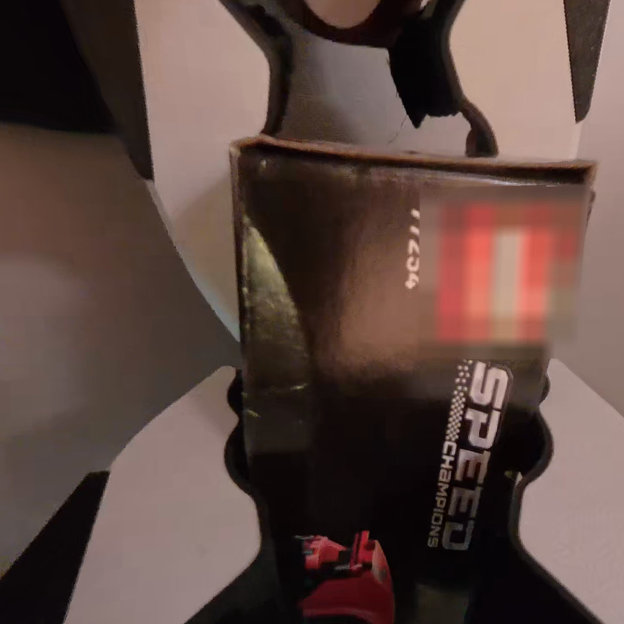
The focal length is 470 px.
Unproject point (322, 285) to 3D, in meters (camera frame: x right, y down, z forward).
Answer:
(0.003, -0.003, 0.078)

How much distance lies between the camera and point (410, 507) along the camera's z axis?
0.084 m

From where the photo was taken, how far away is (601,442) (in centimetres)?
8.2

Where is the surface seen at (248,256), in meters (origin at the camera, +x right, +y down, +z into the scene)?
(-0.009, -0.007, 0.078)

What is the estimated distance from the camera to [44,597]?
0.067 metres

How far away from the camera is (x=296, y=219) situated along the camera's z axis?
76 millimetres

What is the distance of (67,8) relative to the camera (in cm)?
11.4

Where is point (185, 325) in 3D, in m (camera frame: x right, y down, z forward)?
(-0.057, 0.010, 0.244)

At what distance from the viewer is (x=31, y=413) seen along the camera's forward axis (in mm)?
250

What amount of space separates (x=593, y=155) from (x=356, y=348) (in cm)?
21.6

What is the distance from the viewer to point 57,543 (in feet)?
0.251

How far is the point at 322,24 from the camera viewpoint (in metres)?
0.134

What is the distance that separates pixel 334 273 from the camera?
0.254 feet
